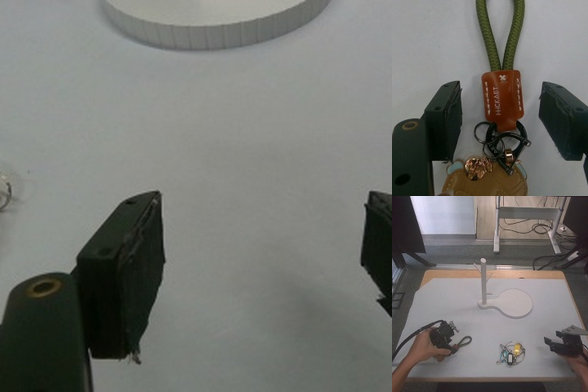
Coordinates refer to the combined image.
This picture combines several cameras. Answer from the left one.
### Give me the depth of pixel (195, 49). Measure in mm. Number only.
216

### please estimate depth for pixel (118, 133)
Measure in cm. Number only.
18.6

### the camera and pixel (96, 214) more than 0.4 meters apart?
no

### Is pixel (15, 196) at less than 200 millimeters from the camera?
yes

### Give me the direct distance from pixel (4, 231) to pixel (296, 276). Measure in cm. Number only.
12.6

